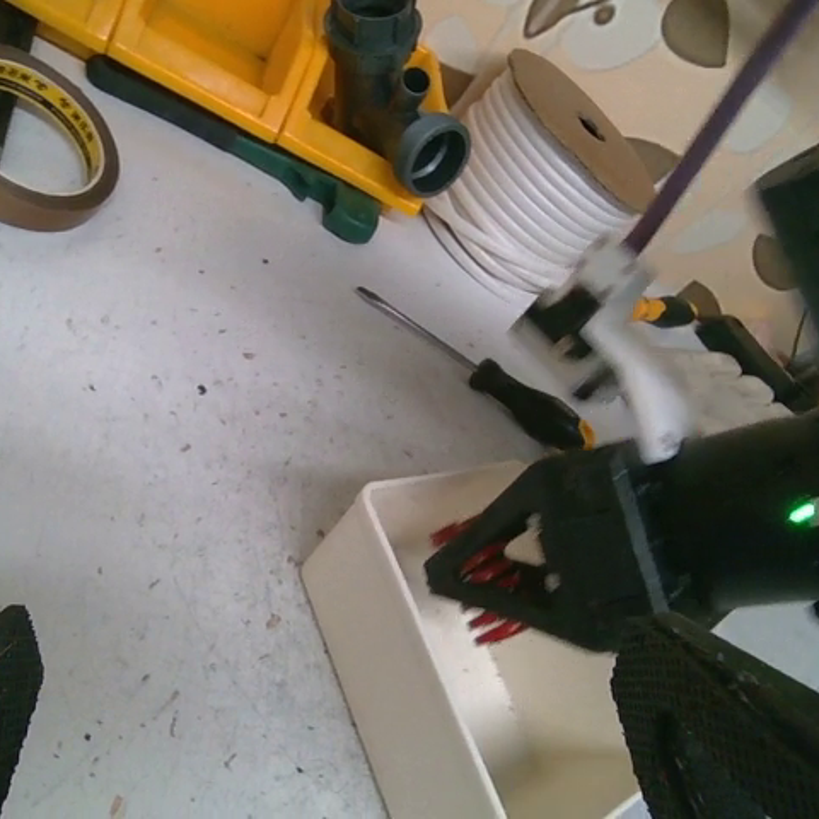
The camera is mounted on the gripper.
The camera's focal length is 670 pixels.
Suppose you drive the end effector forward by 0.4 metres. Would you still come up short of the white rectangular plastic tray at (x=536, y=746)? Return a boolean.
False
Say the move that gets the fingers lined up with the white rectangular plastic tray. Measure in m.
Right 0.099 metres / down 0.215 metres.
